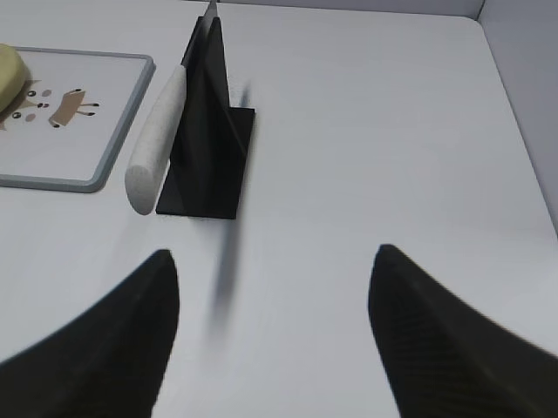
- gripper axis vs the stand at (210, 131): inside 3cm?
- No.
- What's the depth to the stand at (210, 131), in centimeters?
- About 40.3cm.
